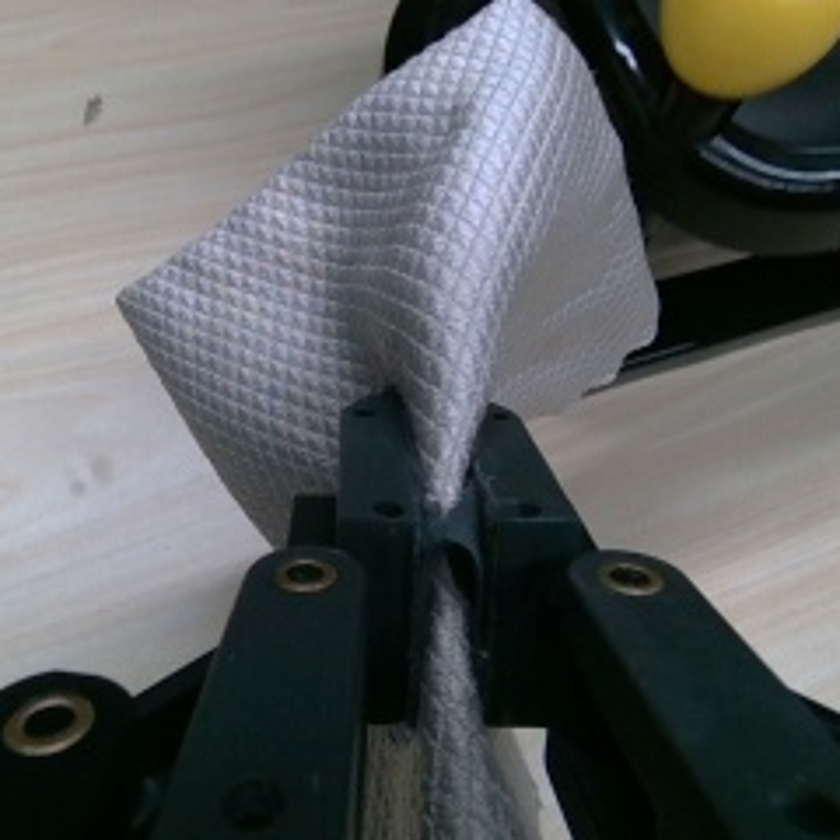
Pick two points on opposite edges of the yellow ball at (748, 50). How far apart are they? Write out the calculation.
True size: about 2.7 cm
Edges: (666, 50), (827, 50)
Size in the image = 827 - 666 = 161 px
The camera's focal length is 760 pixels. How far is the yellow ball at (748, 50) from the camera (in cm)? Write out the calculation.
Distance = focal length * true size / size in the image = 760 * 2.7 / 161 = 12.7 cm
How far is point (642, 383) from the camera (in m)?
0.256
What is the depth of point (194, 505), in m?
0.224
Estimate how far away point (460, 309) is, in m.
0.093
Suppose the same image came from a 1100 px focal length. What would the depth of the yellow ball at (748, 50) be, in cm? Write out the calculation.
Distance = focal length * true size / size in the image = 1100 * 2.7 / 161 = 18.4 cm
